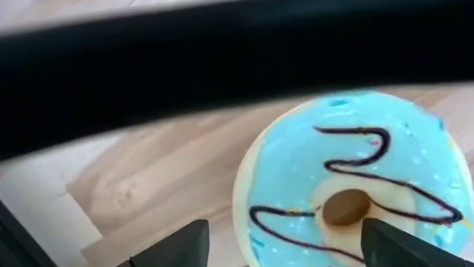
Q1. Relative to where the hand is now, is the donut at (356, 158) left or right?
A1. My answer: right.

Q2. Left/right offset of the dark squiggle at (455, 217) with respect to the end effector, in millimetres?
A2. It's 54 mm to the right.

